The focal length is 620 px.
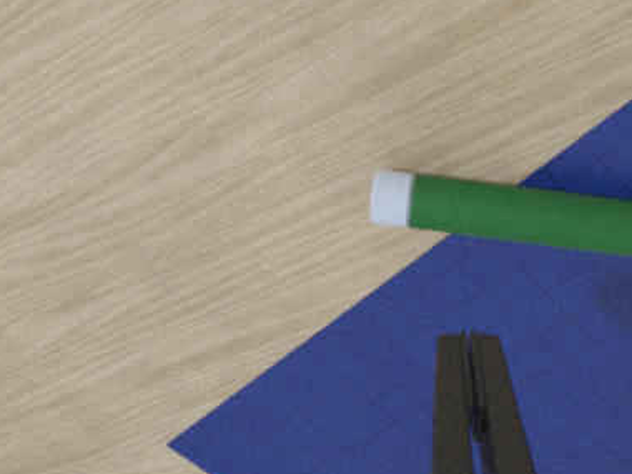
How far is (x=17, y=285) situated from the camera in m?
0.232

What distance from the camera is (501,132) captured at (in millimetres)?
157

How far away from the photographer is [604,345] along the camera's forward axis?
18.4 cm

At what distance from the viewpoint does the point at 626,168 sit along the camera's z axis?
15.2cm

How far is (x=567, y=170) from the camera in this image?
6.16 inches

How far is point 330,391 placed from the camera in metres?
0.224

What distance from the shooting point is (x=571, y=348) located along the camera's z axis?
0.188m
